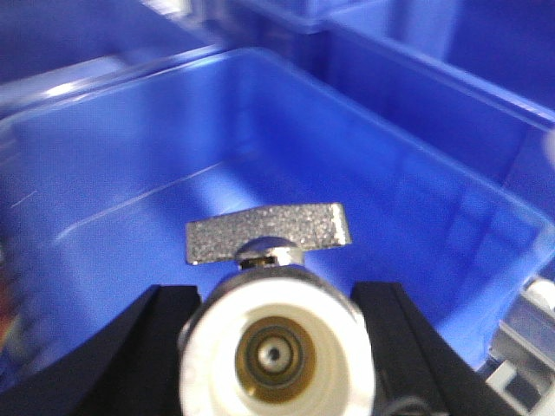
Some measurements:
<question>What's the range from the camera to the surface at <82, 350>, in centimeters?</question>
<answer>8.4 cm.</answer>
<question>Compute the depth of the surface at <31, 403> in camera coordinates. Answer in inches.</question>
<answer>It's roughly 2.6 in from the lens.</answer>
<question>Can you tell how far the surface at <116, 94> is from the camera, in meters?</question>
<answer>I'd estimate 0.475 m.</answer>
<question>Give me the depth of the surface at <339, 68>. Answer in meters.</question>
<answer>About 0.625 m.</answer>
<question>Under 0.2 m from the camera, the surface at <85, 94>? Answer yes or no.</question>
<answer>no</answer>
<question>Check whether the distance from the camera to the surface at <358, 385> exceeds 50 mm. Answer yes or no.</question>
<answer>yes</answer>
